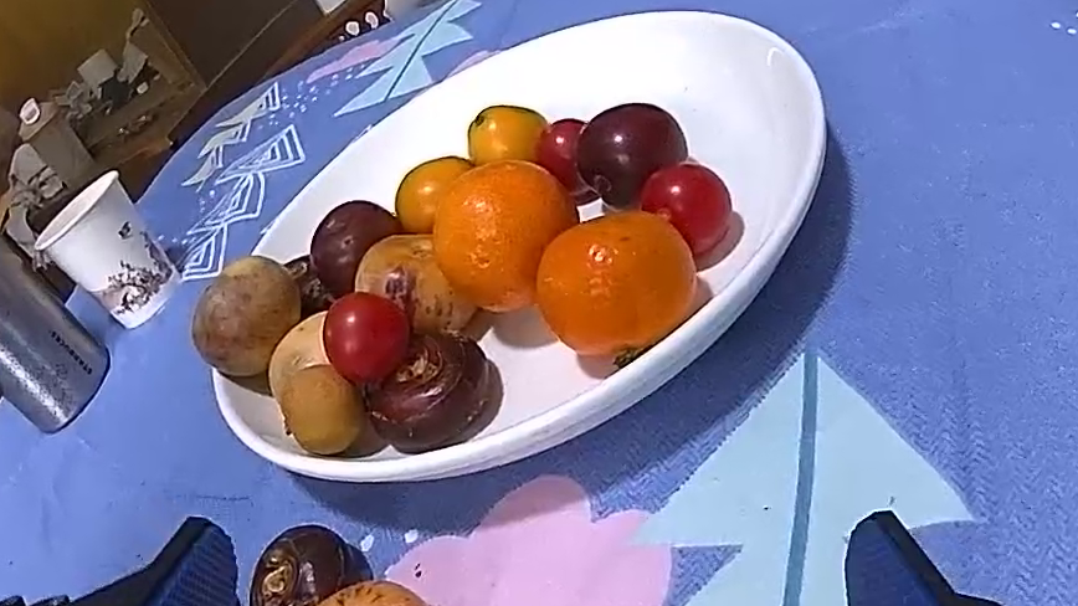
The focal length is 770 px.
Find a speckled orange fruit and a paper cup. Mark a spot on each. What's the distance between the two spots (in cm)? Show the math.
Speckled orange fruit: at (617, 282), depth ≈ 20.6 cm
Paper cup: at (101, 242), depth ≈ 41.1 cm
Difference across the image ≈ 29.2 cm
Depth difference = 41.1 - 20.6 = 20.5 cm
Straight-line distance = √(difference across the image² + depth difference²) = √(29.2² + 20.5²) = 35.7 cm
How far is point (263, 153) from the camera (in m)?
0.55
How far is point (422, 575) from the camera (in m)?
0.22
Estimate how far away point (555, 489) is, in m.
0.22
